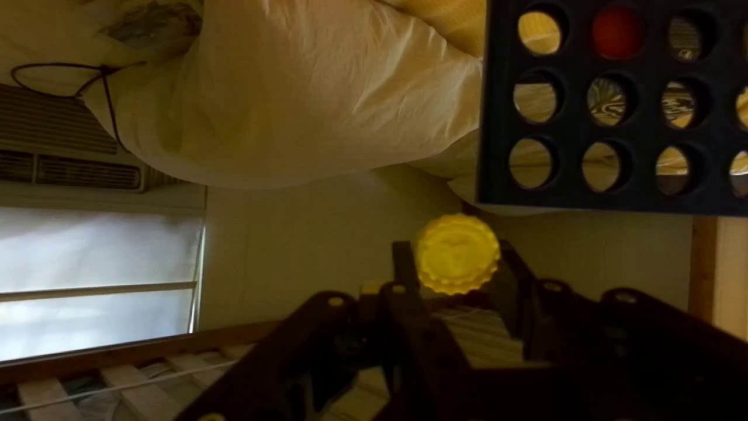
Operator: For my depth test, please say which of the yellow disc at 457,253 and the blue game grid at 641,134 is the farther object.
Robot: The blue game grid
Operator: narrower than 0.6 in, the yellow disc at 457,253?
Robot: No
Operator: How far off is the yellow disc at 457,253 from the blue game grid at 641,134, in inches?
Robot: 4.8 in
